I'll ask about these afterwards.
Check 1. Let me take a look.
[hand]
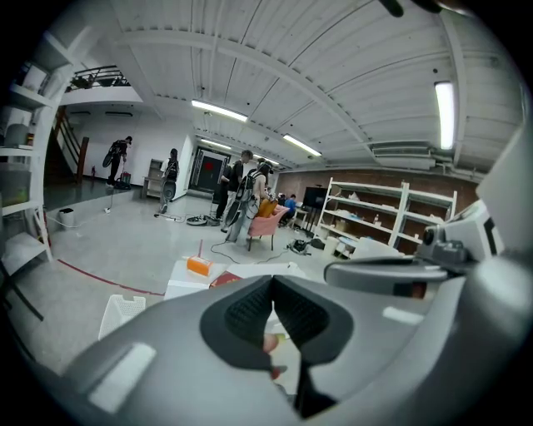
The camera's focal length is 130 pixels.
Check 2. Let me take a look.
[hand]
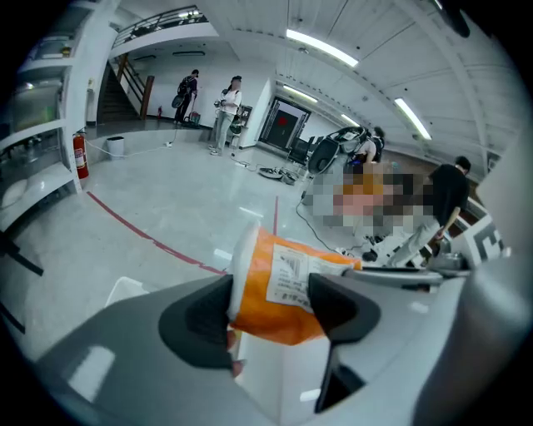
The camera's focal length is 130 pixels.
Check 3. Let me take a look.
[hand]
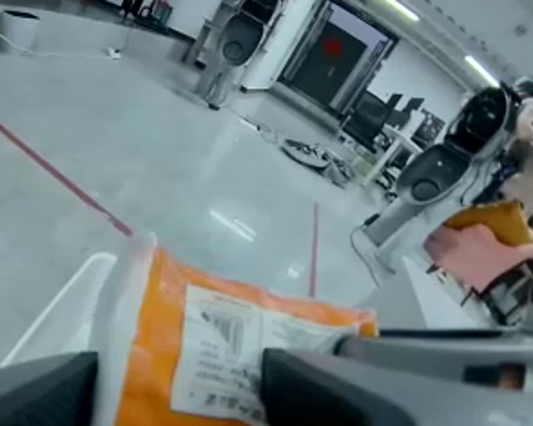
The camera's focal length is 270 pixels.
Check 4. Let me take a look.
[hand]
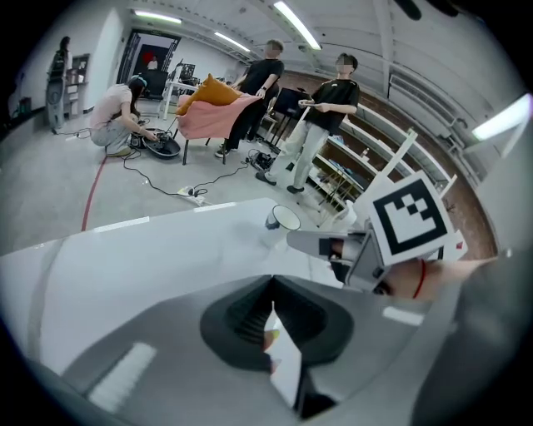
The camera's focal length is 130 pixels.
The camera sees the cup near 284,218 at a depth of 30 centimetres.
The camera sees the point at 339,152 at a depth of 240 centimetres.
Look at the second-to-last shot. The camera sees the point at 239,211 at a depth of 118 centimetres.
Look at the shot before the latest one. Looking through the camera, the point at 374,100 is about 358 centimetres away.
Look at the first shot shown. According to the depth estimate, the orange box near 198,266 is 67 centimetres from the camera.
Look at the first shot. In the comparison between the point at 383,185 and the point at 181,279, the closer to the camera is the point at 181,279.
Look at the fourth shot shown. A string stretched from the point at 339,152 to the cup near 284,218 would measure 291 centimetres.
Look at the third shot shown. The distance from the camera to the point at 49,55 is 135 centimetres.
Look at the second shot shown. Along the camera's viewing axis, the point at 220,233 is 81 centimetres out.
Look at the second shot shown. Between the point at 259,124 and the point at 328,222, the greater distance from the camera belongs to the point at 259,124.
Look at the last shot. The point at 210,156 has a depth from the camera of 140 centimetres.
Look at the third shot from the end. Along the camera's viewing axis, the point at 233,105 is 198 centimetres out.
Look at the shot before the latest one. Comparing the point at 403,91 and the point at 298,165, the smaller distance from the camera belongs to the point at 298,165.
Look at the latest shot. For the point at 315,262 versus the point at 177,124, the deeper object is the point at 177,124.
